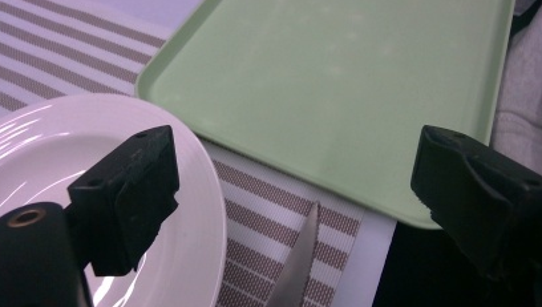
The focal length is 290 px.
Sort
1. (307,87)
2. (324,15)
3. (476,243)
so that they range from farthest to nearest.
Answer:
(324,15), (307,87), (476,243)

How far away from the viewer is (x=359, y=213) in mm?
194

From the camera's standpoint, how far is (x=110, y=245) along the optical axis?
0.070 m

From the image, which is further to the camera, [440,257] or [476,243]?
[440,257]

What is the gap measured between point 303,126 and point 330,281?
11.1 centimetres

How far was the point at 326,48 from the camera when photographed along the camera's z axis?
0.262 m

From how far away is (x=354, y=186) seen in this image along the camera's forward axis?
0.654ft

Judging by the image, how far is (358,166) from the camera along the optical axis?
20.7cm

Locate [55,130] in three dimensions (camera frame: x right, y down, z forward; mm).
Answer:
(-152, -16, 204)

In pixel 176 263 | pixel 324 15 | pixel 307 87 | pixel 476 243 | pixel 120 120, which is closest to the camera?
pixel 476 243

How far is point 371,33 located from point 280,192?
177 mm

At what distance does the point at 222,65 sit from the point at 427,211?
20.1 centimetres

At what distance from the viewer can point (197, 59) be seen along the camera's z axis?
263 millimetres

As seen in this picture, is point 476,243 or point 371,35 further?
point 371,35

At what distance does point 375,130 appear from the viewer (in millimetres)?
219

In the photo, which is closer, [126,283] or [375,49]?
[126,283]

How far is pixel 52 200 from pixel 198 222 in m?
0.120

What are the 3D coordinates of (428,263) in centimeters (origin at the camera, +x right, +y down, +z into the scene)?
(9.9, 6.9, 17.8)

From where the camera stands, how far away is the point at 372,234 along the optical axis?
7.37 inches

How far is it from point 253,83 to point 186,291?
166 mm

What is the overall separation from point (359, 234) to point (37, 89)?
29.8 cm

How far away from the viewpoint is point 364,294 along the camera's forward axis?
17.3 cm

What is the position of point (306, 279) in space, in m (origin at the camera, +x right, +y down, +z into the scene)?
(0.022, 0.078, 0.177)
